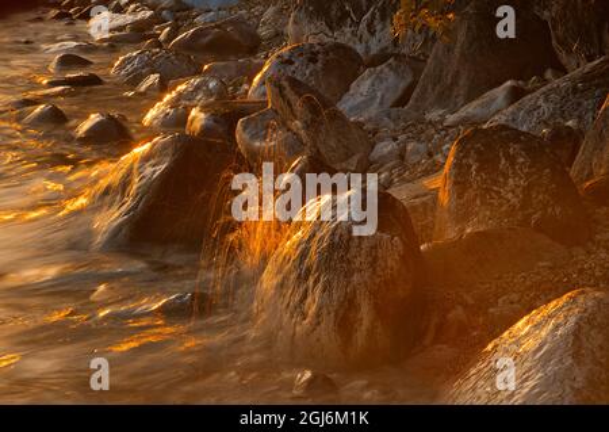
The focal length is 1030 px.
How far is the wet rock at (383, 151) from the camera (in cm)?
1102.3
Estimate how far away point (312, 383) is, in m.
6.05
